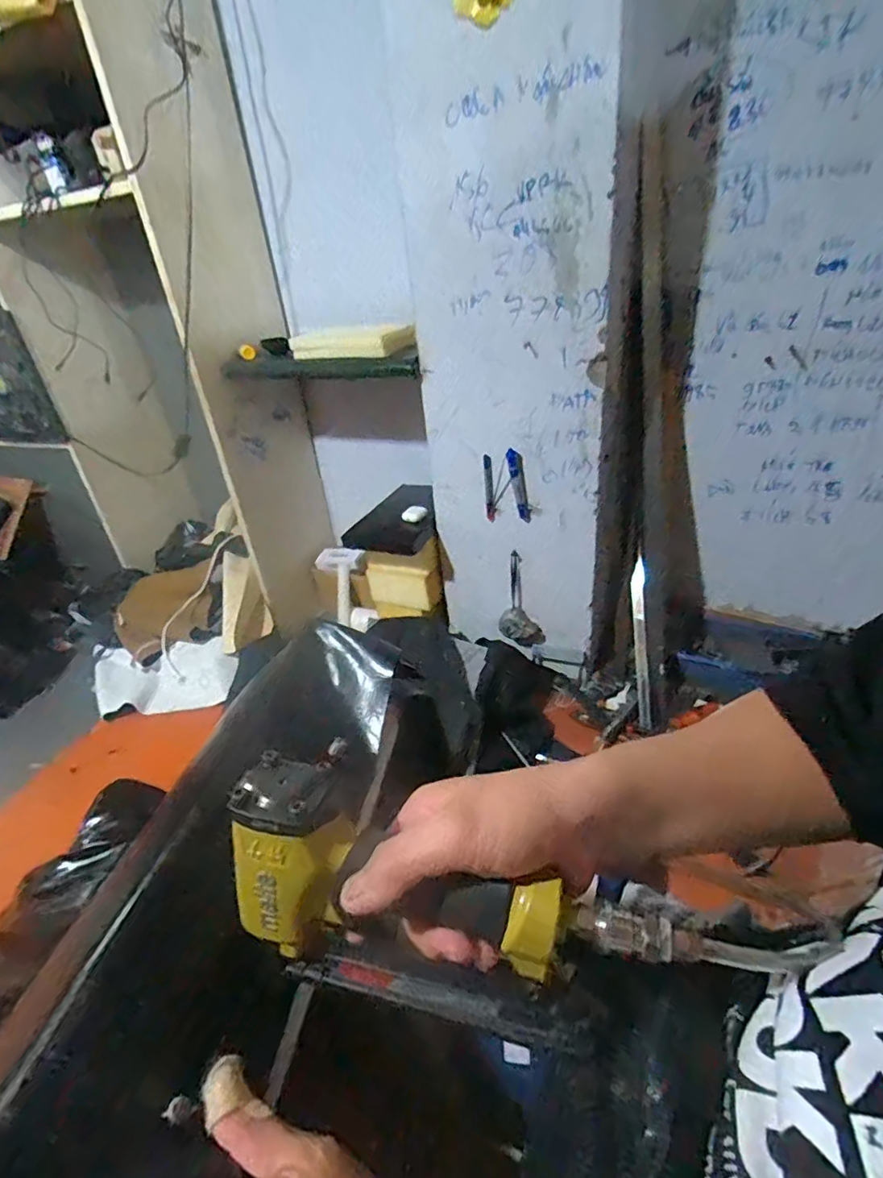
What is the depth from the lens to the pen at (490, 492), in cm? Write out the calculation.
Edges: (486, 454), (492, 522)
True size parallel to the image plane ≈ 12.4 cm
Size in the image = sqrt((492 - 486)^2 + (522 - 454)^2) = 68 px
Focal length ≈ 560 px
Distance = focal length * true size / size in the image = 560 * 12.4 / 68 = 102.1 cm
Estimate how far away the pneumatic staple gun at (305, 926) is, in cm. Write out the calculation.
Edges: (228, 802), (595, 1036)
True size parallel to the image plane ≈ 22.9 cm
Size in the image = sqrt((595 - 228)^2 + (1036 - 802)^2) = 435 px
Distance = focal length * true size / size in the image = 560 * 22.9 / 435 = 29.5 cm
